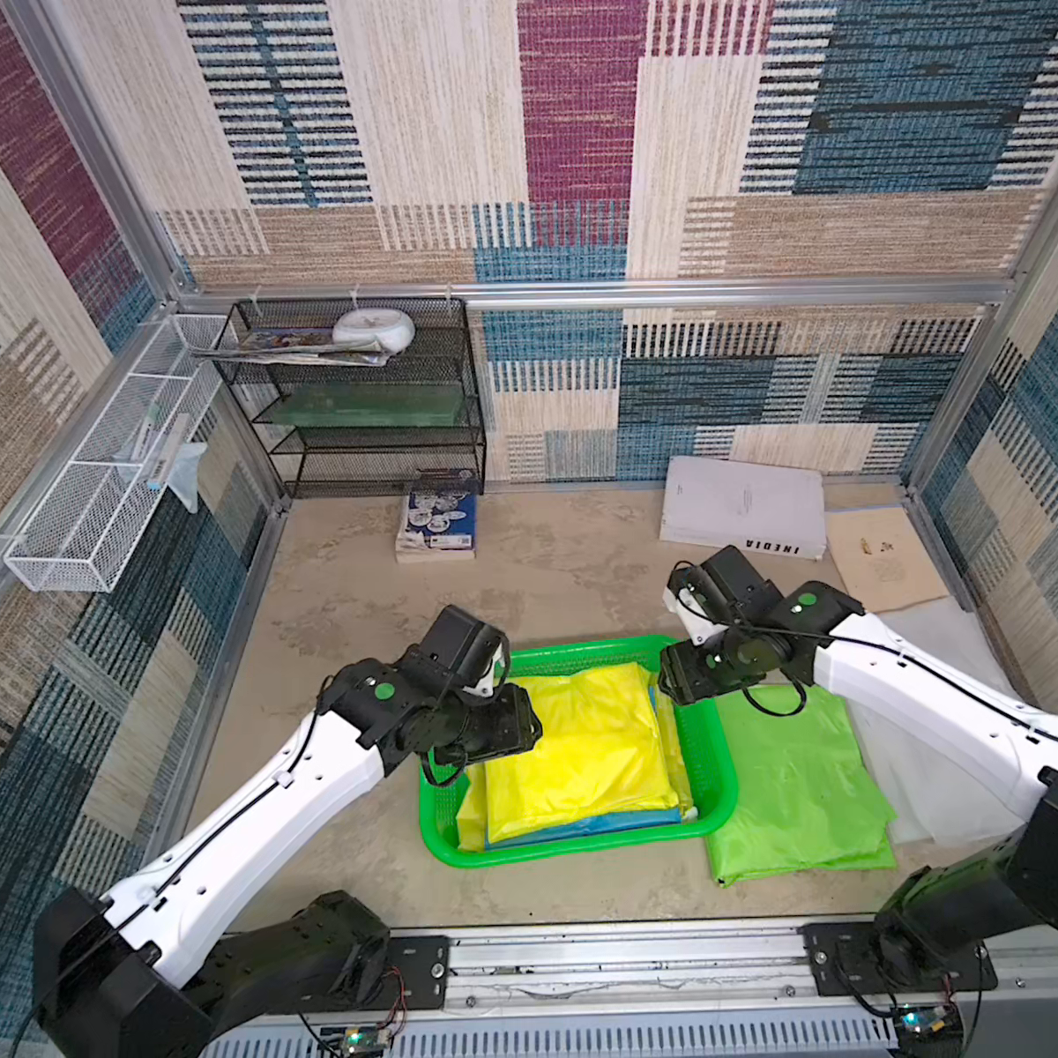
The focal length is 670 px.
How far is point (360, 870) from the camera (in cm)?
82.3
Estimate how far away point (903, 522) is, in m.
1.17
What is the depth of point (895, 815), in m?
0.84
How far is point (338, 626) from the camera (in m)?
1.05
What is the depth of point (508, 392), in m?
1.11
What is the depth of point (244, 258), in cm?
91.9
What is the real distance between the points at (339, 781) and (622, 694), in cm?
46.9
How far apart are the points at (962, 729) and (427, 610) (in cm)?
77.6
